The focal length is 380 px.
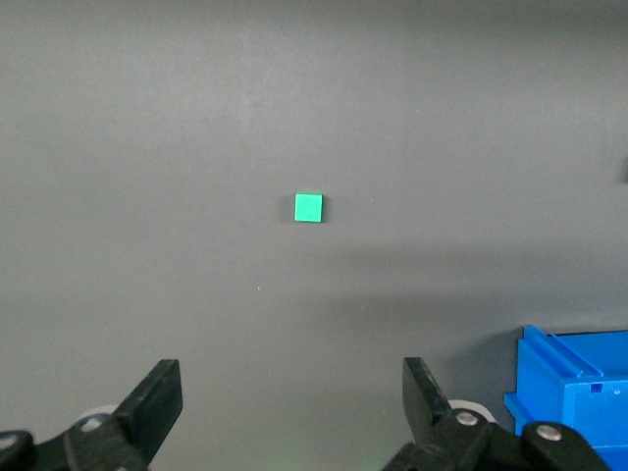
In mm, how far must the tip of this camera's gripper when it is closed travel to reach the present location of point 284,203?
400

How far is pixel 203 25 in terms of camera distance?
1.631 feet

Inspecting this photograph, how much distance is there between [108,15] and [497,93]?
0.528 metres

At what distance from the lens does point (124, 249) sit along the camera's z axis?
1.853ft

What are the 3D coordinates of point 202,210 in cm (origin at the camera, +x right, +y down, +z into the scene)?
(-16.6, -4.2, 55.0)

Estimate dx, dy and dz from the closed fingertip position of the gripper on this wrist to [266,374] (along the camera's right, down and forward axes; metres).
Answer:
(-0.070, 0.152, 0.439)

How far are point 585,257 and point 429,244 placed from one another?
231 mm

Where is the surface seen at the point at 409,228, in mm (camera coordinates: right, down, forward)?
(134, -17, 549)

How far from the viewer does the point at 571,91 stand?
19.91 inches

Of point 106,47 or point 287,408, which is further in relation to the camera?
point 287,408

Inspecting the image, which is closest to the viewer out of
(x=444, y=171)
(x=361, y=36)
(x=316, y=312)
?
(x=361, y=36)

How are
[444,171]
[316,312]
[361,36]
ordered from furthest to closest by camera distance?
[316,312] > [444,171] > [361,36]

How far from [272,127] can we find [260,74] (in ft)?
0.231

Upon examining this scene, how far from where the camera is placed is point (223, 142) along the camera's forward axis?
529 mm

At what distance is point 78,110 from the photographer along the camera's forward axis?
1.718ft

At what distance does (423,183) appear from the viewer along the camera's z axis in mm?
536

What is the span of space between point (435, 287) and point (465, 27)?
0.357 m

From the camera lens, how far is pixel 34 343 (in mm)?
601

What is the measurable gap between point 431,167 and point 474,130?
0.246 feet

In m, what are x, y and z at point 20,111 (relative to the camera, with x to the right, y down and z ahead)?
(-0.414, -0.179, 0.526)

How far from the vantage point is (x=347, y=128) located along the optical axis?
20.55 inches

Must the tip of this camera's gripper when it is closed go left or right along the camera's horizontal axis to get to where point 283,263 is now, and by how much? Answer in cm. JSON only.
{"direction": "left", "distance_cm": 4.0}

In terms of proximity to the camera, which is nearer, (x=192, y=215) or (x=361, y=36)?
(x=361, y=36)

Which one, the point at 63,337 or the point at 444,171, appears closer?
the point at 444,171

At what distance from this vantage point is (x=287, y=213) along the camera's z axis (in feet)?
1.799

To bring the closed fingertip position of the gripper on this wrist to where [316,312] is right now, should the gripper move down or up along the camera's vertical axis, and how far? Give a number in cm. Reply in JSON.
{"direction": "down", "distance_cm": 4.8}

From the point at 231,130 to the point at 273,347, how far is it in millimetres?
330
